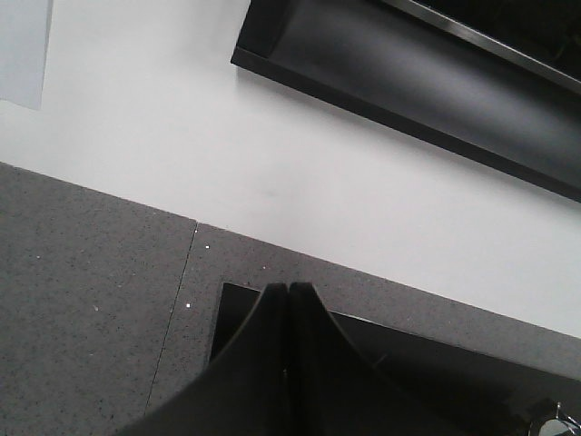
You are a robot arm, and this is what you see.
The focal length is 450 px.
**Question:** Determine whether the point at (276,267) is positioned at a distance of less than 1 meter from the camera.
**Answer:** yes

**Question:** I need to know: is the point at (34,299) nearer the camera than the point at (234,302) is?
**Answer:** yes

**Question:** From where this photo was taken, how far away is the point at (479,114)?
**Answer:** 0.519 meters

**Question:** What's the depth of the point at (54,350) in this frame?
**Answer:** 0.502 meters

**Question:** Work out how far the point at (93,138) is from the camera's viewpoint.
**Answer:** 0.610 meters

